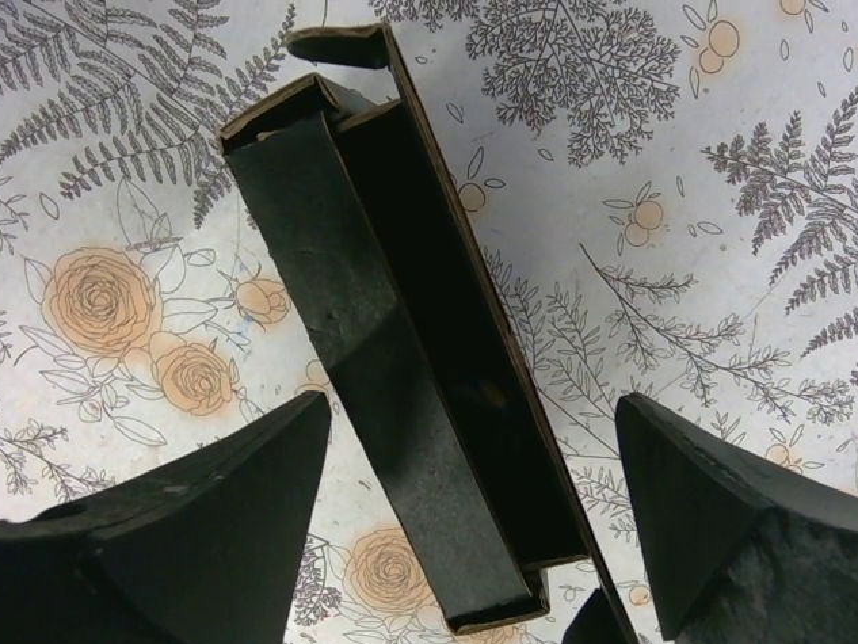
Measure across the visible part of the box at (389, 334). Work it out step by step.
Actual size ≈ 4.1 cm
Opposite edges: (323, 362), (494, 292)
Size in the image = sqrt((494 - 323)^2 + (362 - 292)^2) = 185 px
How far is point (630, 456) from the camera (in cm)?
13.8
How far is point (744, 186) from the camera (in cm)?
19.8
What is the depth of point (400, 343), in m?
0.126
